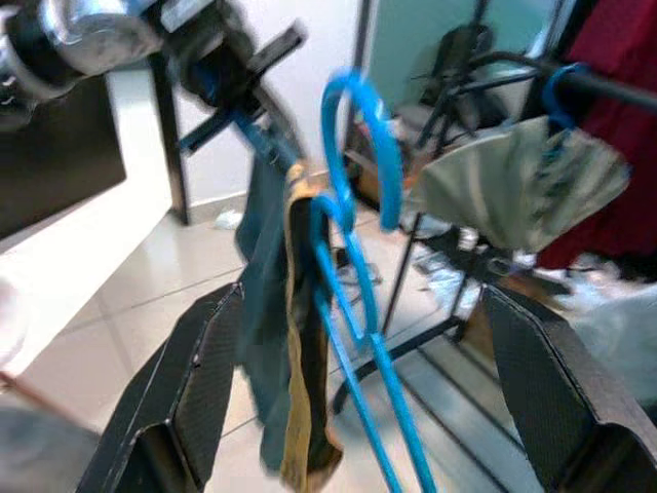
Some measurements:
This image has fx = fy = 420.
Can you see whether the spot at (x=198, y=396) or the spot at (x=602, y=73) is farther from the camera?
[A] the spot at (x=198, y=396)
[B] the spot at (x=602, y=73)
B
Give me the range from the camera to the spot at (x=513, y=238).
[A] 229.8 centimeters
[B] 98.8 centimeters
[C] 150.7 centimeters
[D] 64.8 centimeters
D
From the spot at (x=578, y=58), how far is the spot at (x=188, y=467)?
[A] 68.3 centimeters
[B] 140.8 centimeters
A
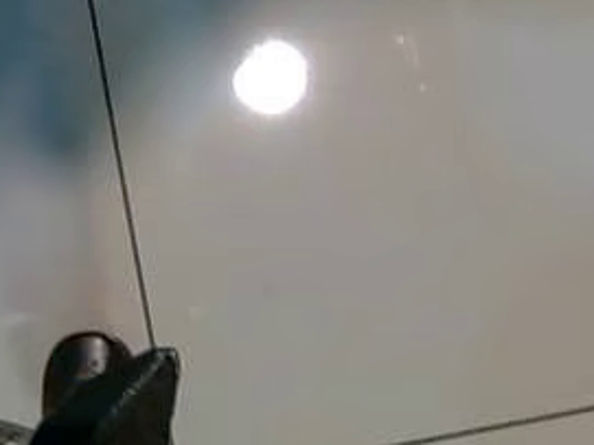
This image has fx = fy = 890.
Give me the range from the camera to the spot at (x=494, y=248).
[A] 31.9 centimeters
[B] 15.3 centimeters
[C] 66.5 centimeters
C
From the spot at (x=27, y=200), how far is the spot at (x=494, y=248)?
[A] 22.2 centimeters
[B] 34.2 centimeters
[C] 52.7 centimeters
B
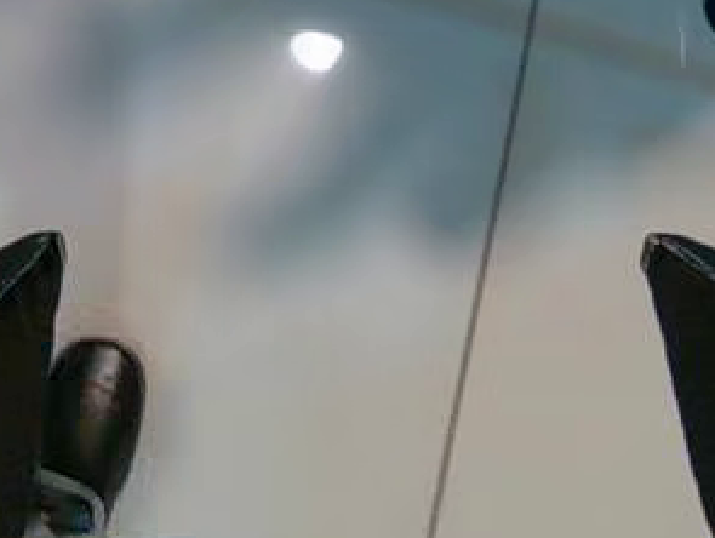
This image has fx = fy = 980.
Give me the range from the camera to the spot at (x=682, y=304).
[A] 11.1 centimeters
[B] 5.3 centimeters
A
From the spot at (x=682, y=304), how far is the spot at (x=122, y=483)?
[A] 15.6 centimeters
[B] 30.7 centimeters
[C] 60.3 centimeters
[D] 118.5 centimeters
C
